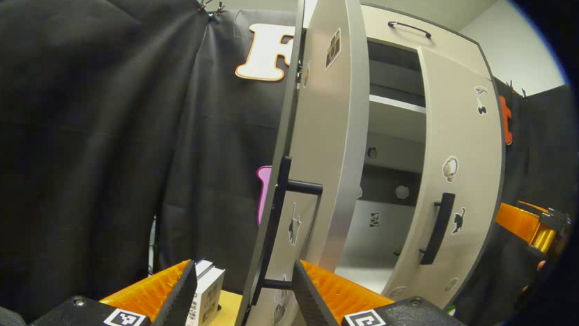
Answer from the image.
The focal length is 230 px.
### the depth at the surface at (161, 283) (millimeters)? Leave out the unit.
93

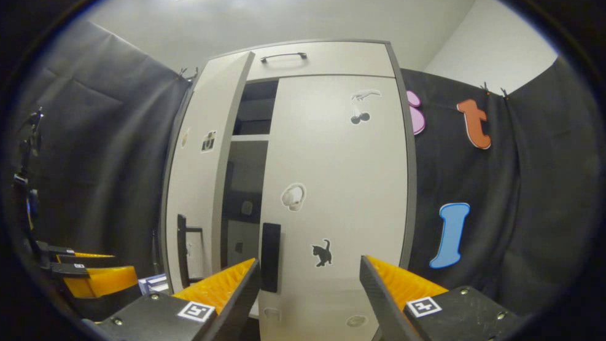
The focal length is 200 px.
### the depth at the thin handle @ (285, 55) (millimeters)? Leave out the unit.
426

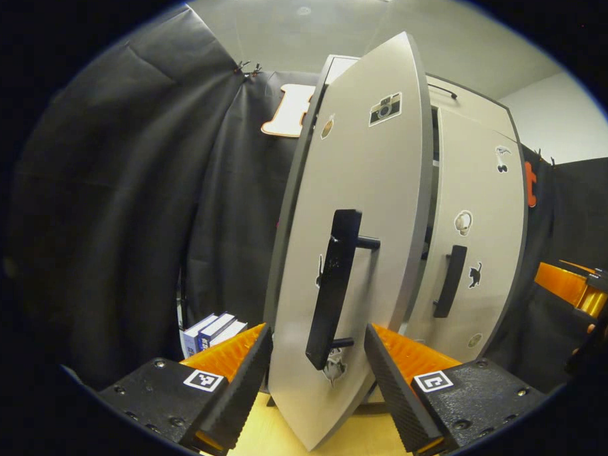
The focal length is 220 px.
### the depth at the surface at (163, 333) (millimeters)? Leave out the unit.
493

